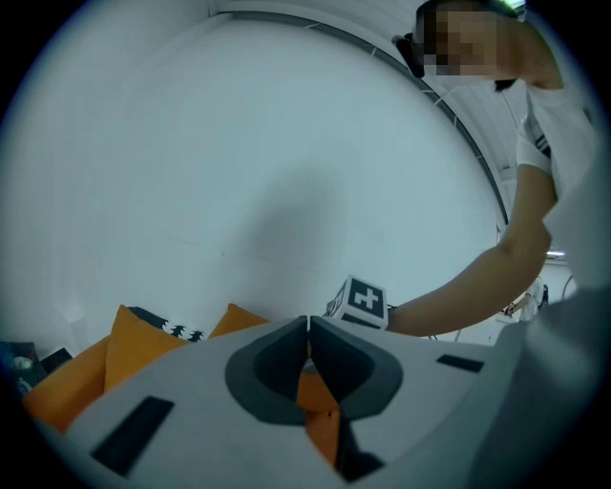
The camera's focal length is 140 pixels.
Q: distance the spot at pixel (321, 181) and the spot at pixel (341, 231)
Give it in inches. Leave out the unit.
A: 7.4
Q: At what distance from the camera does the spot at pixel (375, 271) appear? Give it in inches. Leave out the unit.
A: 21.0
Q: Checking: how far is the spot at pixel (269, 150) from my camera right now? Give it in inches. Leave out the unit.
A: 16.8
